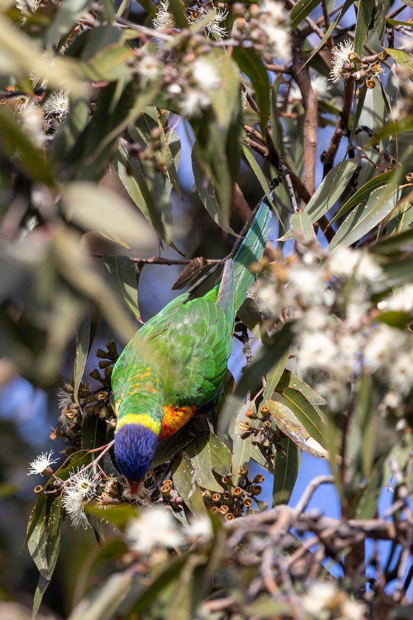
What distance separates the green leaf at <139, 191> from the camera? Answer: Approx. 798 millimeters.
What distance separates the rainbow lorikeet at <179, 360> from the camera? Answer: Approx. 883 millimeters.
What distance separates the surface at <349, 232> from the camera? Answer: Approx. 764 millimeters.
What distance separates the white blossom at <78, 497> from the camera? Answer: Approx. 754 millimeters.
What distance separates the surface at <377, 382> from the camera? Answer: Approx. 528 millimeters.
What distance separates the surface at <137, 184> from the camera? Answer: Approx. 800 millimeters.
